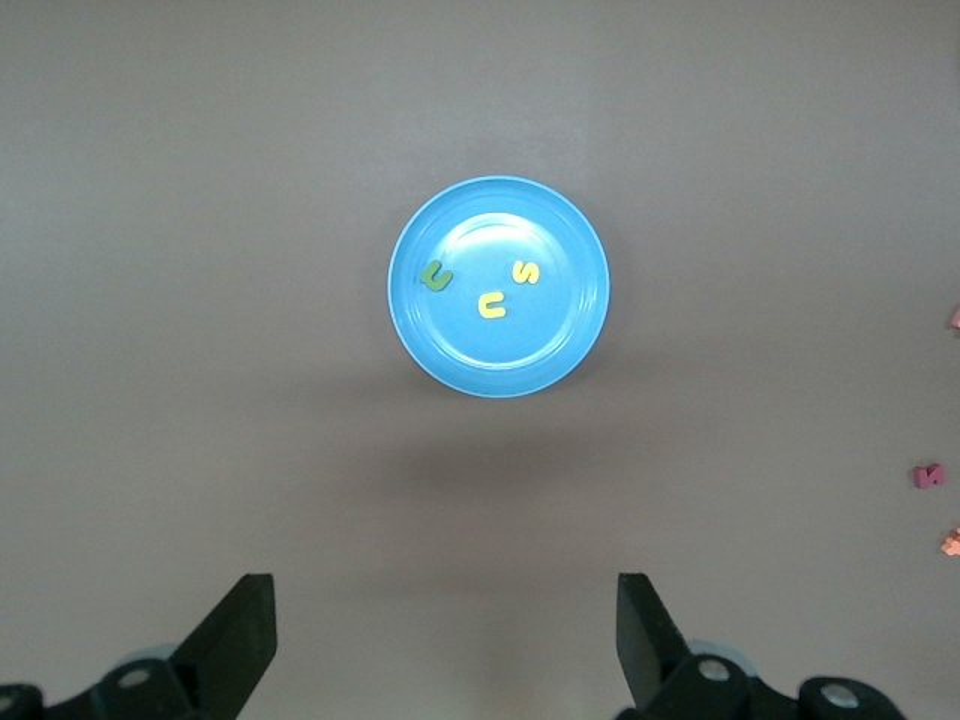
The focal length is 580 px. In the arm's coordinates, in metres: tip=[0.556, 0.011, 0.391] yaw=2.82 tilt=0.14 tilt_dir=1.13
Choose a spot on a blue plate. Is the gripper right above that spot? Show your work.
Blue plate: pixel (498, 281)
Where the gripper would land: (479, 340)
Gap right in the picture ≈ 0.019 m
Gap up in the picture ≈ 0.054 m
Picture right, in the arm's axes = (cos(yaw), sin(yaw)) = (cos(2.82), sin(2.82)) = (-0.949, 0.316)
Picture up, in the arm's axes = (-sin(yaw), cos(yaw)) = (-0.316, -0.949)
Move = gap right × picture right + gap up × picture up = 0.019 × (-0.949, 0.316) + 0.054 × (-0.316, -0.949) = (-0.035, -0.045) m
New position = tip + move = (0.556, 0.011) + (-0.035, -0.045) = (0.521, -0.034) m
Length of the move = √((-0.035)² + (-0.045)²) = 0.057 m
Lined up (within 0.02 m)? 0.057 ≥ 0.02, so no
